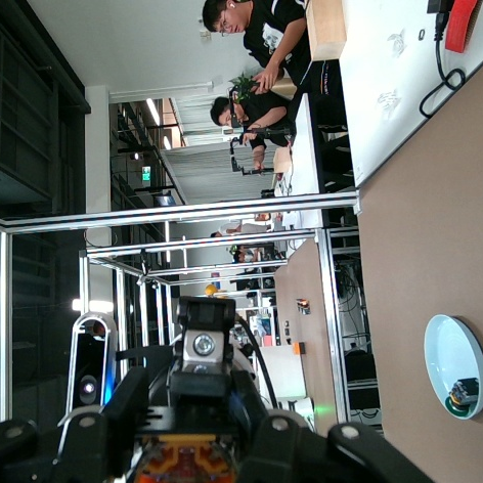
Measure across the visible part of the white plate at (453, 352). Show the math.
True span ≈ 18.6 cm
Edge pixels: (439, 314), (473, 416)
Apparent span = √((473 − 439)² + (416 − 314)²) = 108 px
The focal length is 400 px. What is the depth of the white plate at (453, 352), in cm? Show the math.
Depth = focal length × true span / apparent span = 400 × 18.6 / 108 = 68.9 cm
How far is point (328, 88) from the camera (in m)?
2.08
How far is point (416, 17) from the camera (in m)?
0.79
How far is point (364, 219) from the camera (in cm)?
121.2
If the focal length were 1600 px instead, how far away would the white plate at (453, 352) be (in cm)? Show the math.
Depth = focal length × true span / apparent span = 1600 × 18.6 / 108 = 275.6 cm
